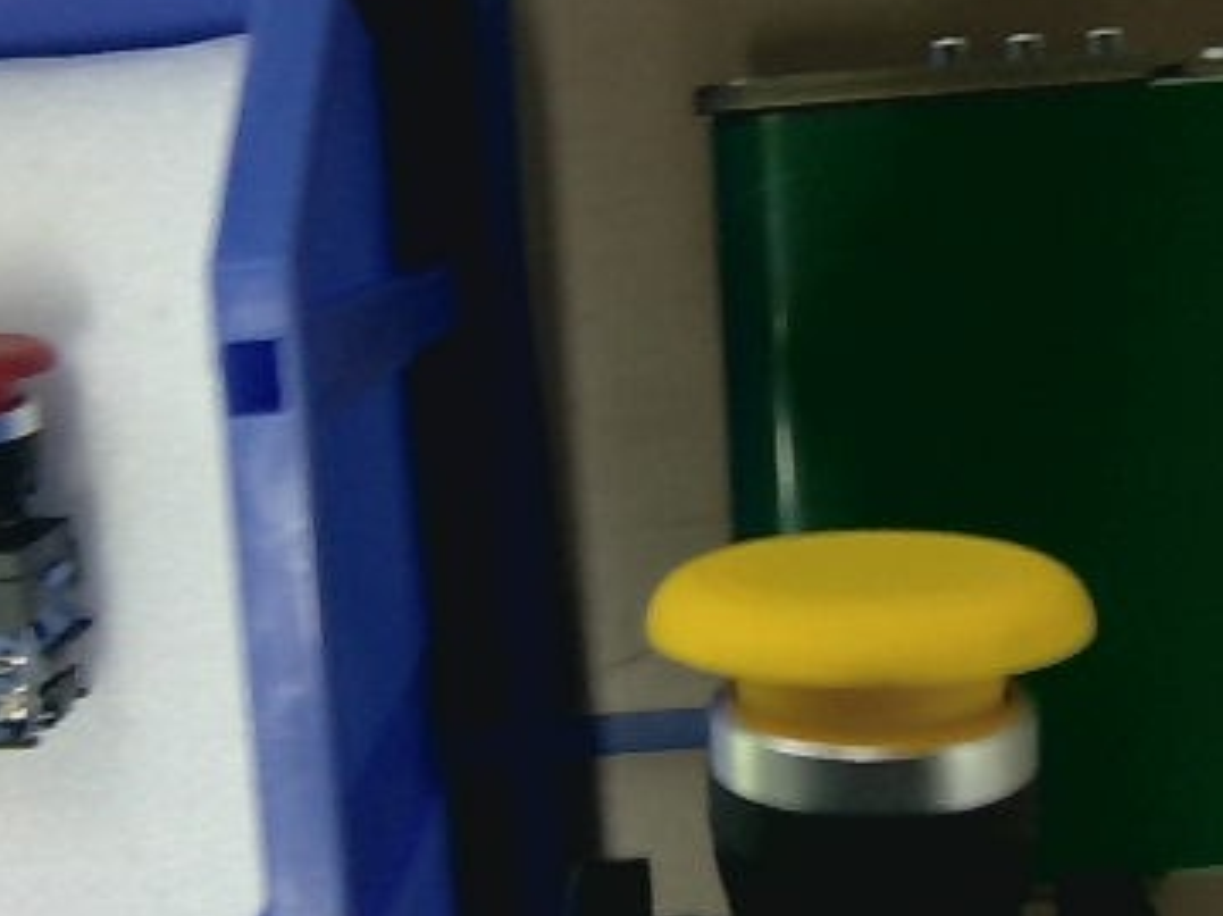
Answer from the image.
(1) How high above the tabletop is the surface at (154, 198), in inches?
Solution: 1.1
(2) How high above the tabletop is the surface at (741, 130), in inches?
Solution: 2.7
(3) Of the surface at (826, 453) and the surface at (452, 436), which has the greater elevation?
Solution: surface at (826, 453)
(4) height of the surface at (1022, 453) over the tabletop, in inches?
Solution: 2.7
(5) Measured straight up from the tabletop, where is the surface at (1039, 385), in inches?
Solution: 2.7
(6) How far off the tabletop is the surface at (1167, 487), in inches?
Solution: 2.7
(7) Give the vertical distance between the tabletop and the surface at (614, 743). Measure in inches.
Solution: 0.0
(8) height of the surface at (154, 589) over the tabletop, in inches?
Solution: 1.2
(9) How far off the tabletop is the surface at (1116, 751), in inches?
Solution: 2.7
